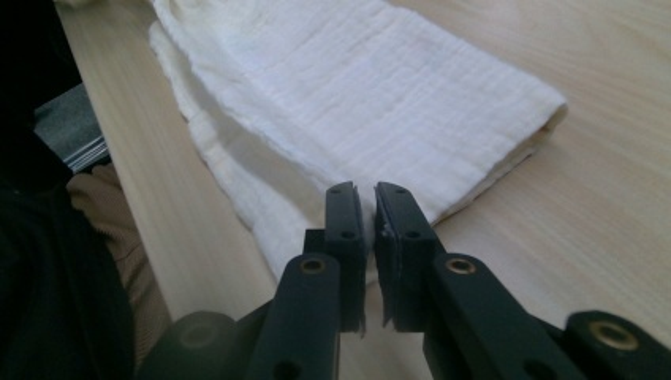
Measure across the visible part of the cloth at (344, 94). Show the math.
Physical size ≈ 15.7 cm
Opposite edges: (195, 145), (480, 49)
Size in pixels = √((480 − 195)² + (145 − 49)²) = 301 px
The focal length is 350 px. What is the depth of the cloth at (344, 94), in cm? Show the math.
Depth = focal length × physical size / size in pixels = 350 × 15.7 / 301 = 18.3 cm
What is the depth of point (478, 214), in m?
0.14
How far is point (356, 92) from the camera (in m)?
0.18
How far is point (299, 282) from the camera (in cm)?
6.6
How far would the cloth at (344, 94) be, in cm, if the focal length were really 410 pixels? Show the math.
Depth = focal length × physical size / size in pixels = 410 × 15.7 / 301 = 21.4 cm
